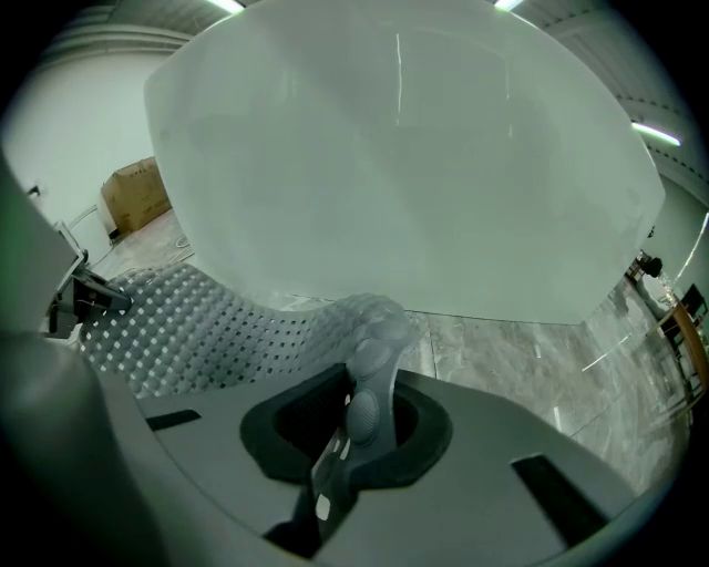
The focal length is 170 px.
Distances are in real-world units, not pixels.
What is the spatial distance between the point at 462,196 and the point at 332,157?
199 millimetres

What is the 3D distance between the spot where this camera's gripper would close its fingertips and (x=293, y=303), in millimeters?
311

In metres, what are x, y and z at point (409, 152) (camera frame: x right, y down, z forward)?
(0.077, -0.173, 0.188)

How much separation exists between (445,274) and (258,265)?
0.408 metres

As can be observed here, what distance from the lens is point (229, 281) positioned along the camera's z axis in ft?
1.366

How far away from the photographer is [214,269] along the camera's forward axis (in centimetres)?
40.2

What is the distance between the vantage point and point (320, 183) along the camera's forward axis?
0.238 m

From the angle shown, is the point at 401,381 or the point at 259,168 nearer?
the point at 401,381

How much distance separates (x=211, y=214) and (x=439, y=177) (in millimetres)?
453

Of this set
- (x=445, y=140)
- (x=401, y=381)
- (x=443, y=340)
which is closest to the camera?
(x=401, y=381)

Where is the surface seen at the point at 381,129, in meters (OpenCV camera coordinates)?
(0.039, -0.199, 0.175)

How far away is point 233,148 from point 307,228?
202 mm

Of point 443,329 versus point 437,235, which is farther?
point 443,329

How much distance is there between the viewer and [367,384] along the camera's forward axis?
0.085 meters

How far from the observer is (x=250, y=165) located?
229 mm

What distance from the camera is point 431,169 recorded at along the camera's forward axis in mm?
196

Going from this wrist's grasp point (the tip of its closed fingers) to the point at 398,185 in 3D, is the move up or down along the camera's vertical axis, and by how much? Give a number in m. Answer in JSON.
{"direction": "up", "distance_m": 0.189}

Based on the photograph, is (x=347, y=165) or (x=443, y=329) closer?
(x=347, y=165)

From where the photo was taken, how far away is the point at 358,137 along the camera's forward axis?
0.187 metres

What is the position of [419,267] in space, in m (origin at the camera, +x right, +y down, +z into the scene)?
(0.127, -0.023, 0.303)

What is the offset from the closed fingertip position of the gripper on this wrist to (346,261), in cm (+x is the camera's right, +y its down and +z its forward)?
(-0.5, -8.7, 21.5)

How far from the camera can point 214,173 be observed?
0.240m

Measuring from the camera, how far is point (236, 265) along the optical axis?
37.6 cm

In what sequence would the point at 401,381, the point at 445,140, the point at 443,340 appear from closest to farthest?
1. the point at 401,381
2. the point at 445,140
3. the point at 443,340

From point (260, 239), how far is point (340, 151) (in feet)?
0.760

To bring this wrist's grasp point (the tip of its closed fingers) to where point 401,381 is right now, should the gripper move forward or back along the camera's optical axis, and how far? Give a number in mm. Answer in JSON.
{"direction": "back", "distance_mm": 28}

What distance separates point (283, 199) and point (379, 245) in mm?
187
